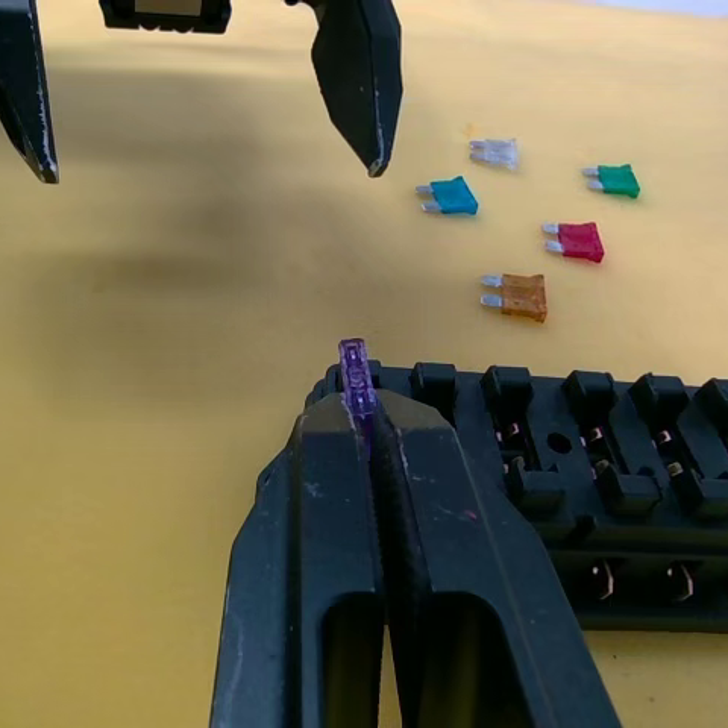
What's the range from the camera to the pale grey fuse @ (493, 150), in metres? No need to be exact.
0.22
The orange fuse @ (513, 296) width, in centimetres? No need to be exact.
2
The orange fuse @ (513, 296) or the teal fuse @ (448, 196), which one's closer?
orange fuse
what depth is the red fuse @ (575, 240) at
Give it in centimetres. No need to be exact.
19
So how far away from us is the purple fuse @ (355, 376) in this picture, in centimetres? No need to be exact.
11
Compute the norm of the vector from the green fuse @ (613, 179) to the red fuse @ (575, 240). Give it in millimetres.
44
